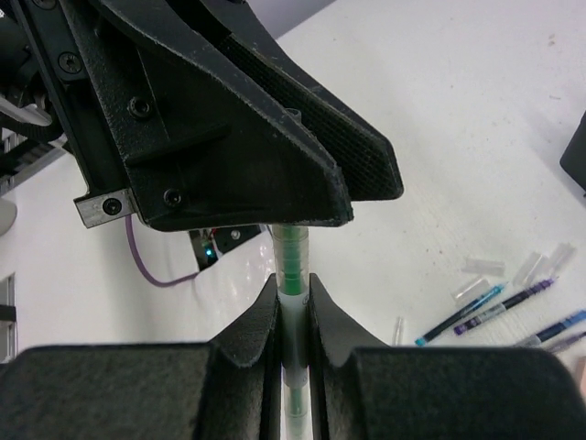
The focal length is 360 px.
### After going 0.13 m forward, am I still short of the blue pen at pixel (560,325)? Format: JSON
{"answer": false}

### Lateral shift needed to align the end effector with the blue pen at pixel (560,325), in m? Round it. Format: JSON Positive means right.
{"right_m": 0.27}

